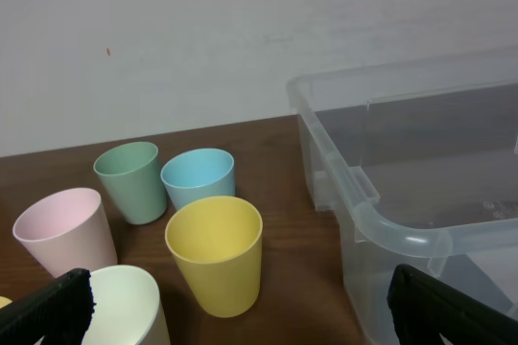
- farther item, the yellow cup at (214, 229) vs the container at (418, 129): container
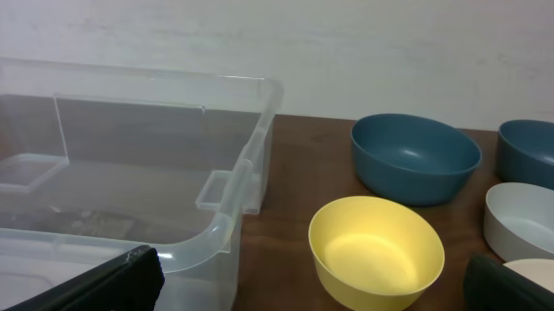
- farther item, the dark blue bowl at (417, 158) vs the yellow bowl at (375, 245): dark blue bowl
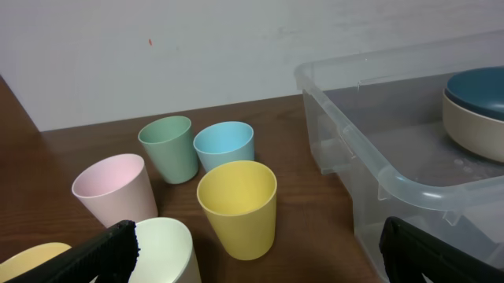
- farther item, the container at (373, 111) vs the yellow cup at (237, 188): container
